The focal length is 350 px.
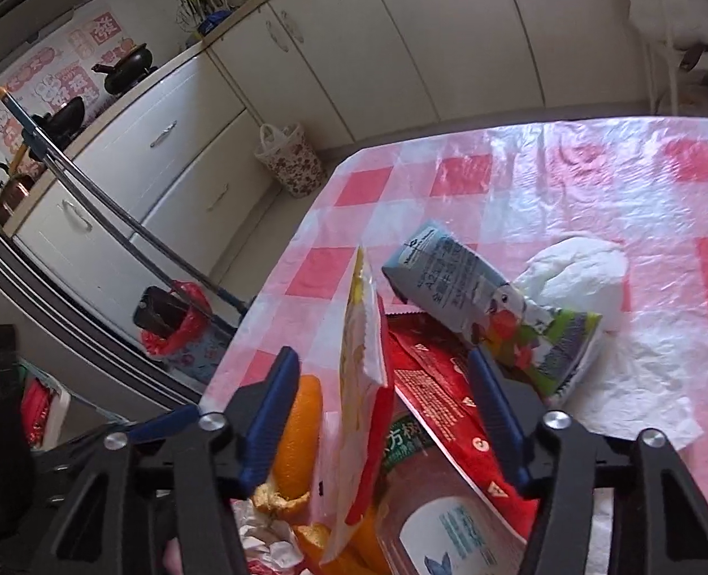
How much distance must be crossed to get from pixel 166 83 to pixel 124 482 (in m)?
1.389

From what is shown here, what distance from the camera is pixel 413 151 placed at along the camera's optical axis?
37.2 cm

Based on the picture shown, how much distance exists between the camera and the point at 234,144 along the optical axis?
1287mm

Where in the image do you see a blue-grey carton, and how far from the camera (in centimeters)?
(468,297), 17.4 centimeters

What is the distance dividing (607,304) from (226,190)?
136.7 centimetres

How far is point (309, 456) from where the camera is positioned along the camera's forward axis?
0.198m

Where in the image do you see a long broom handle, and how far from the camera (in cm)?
(116,236), 60.2 cm

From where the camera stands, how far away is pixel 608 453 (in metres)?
0.062

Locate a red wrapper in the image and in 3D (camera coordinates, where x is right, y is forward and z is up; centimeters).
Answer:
[439,398], at (3.6, 14.1, -4.8)

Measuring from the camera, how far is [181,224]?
1.135 metres

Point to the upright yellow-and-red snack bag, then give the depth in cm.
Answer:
(363, 398), 10.5 cm

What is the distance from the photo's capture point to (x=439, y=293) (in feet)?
0.619

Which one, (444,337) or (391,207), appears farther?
(391,207)

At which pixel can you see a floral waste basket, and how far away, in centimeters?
[292, 161], 128.3 centimeters

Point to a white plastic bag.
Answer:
(580, 268)

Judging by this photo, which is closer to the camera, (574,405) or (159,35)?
(574,405)

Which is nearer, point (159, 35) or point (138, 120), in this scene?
point (138, 120)

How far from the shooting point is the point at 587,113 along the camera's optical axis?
0.769 m

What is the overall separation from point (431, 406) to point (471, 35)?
1053 mm

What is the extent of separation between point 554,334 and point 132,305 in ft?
3.869

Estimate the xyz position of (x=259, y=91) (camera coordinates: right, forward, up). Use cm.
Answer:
(-40.7, 123.0, 79.5)

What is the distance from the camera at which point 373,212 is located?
0.339m

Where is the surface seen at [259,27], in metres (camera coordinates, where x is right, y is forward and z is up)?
(-0.367, 0.969, 0.927)
